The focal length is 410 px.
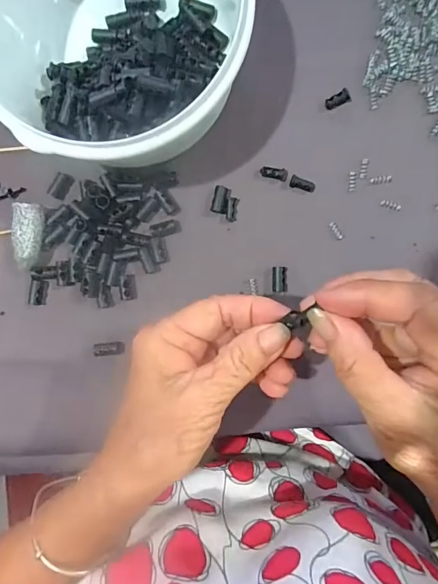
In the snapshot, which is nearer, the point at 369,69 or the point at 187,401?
the point at 187,401

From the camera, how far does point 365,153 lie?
28.6 centimetres

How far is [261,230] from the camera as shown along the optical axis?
0.971 ft

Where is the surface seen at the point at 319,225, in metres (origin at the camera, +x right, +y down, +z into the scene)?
(0.071, -0.047, 0.292)

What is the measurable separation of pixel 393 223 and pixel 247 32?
158mm

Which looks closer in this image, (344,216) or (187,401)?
(187,401)

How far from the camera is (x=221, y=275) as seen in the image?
300mm

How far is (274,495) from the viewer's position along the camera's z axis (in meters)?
0.29

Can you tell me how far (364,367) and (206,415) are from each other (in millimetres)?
78

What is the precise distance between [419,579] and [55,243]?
31.3cm

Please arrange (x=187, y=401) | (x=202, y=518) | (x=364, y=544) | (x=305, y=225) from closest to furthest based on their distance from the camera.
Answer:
(x=187, y=401) < (x=364, y=544) < (x=202, y=518) < (x=305, y=225)

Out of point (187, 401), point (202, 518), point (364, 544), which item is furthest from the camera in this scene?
point (202, 518)

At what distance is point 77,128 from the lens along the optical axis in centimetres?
26.9

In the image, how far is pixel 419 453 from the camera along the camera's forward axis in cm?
18.5

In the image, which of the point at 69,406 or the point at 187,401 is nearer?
the point at 187,401

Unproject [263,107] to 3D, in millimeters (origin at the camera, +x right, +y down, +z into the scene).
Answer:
(31, -130, 290)

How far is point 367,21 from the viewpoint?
0.923ft

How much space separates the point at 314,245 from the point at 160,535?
0.21 meters

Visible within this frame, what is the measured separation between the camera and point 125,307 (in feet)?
0.99

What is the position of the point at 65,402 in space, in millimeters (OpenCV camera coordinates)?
(-114, 82, 308)

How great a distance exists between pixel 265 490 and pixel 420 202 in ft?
0.76

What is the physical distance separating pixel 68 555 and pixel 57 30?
339 millimetres

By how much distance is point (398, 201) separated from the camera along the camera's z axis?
0.29 m
